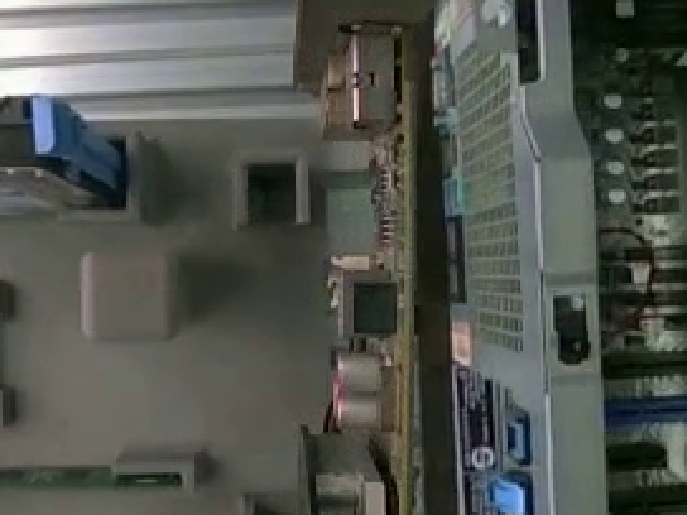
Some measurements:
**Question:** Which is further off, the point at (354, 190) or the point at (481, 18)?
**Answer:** The point at (354, 190).

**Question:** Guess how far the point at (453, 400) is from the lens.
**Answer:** Around 44.2 centimeters.

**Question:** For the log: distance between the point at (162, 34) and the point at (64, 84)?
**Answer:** Roughly 5.1 centimeters.

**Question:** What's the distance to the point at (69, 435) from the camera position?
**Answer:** Somewhere near 44.3 centimeters.

